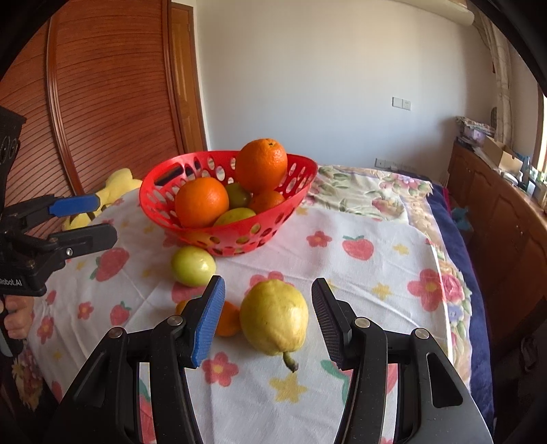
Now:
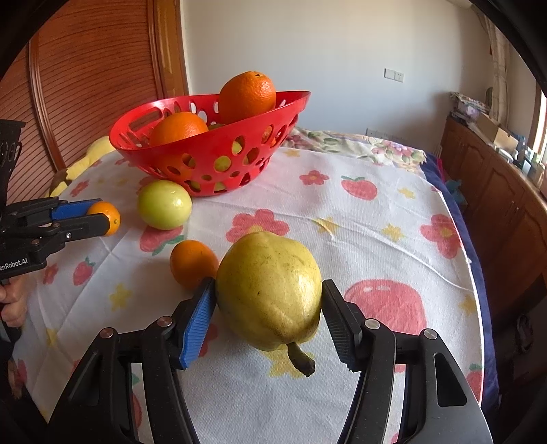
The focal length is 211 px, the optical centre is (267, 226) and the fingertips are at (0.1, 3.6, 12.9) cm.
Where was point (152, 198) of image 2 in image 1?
[183, 265]
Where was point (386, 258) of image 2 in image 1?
[372, 314]
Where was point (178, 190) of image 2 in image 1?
[205, 258]
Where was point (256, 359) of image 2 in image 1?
[266, 389]
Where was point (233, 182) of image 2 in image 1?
[250, 247]
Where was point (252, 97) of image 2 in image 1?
[266, 167]
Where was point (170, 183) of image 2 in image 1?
[197, 249]
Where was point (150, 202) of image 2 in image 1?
[182, 267]
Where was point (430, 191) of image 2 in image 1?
[423, 245]
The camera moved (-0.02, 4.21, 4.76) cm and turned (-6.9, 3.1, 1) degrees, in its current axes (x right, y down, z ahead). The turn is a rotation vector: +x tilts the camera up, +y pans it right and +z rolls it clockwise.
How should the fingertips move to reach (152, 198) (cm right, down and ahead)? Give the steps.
Match in image 1: (183, 265)
Lens distortion: too large to triangulate
Depth by eye ≈ 16.7 cm
Right of the camera ≈ -10.3 cm
Down from the camera ≈ -2.5 cm
From the fingertips = (right, down, depth) - fingertips = (-10.3, -2.5, 16.7) - (0.1, 3.6, 12.9) = (-10.4, -6.1, 3.8) cm
If I closed now, would that point be between the fingertips? no
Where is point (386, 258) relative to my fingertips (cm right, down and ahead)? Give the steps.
Match in image 1: (372, 314)
Lens distortion: too large to triangulate
Depth by eye ≈ 16.4 cm
Right of the camera ≈ 10.5 cm
Down from the camera ≈ 2.8 cm
From the fingertips = (right, down, depth) - fingertips = (10.5, 2.8, 16.4) - (0.1, 3.6, 12.9) = (10.4, -0.8, 3.5) cm
If I closed now, would that point be between the fingertips? no
